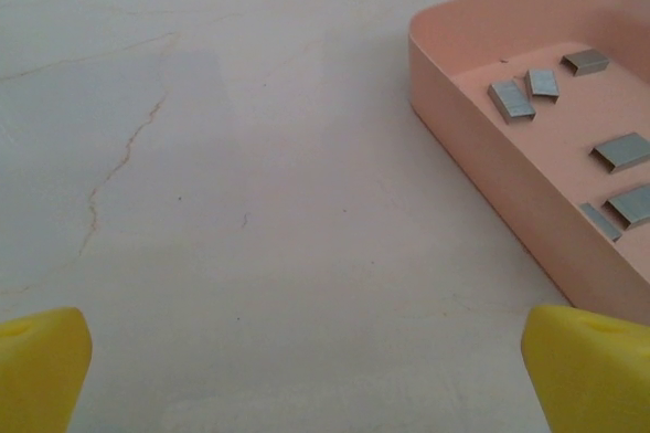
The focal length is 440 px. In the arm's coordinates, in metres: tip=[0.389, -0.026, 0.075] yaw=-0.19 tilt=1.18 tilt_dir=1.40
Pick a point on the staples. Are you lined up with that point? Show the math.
Staples: at (512, 98)
Where the gripper would land if it went straight down: (314, 403)
Offset right in the image ≈ 0.101 m
Offset up in the image ≈ 0.129 m
Image right, in the arm's axes = (cos(yaw), sin(yaw)) = (cos(-0.19), sin(-0.19)) = (0.982, -0.189)
Image up, in the arm's axes = (-sin(yaw), cos(yaw)) = (0.189, 0.982)
Move = offset right · image right + offset up · image up = 0.101 · (0.982, -0.189) + 0.129 · (0.189, 0.982) = (0.124, 0.108) m
Target = tip + move = (0.389, -0.026) + (0.124, 0.108) = (0.513, 0.082) m
Length of the move = √(0.124² + 0.108²) = 0.164 m
Lined up (within 0.02 m)? 0.164 ≥ 0.02, so no
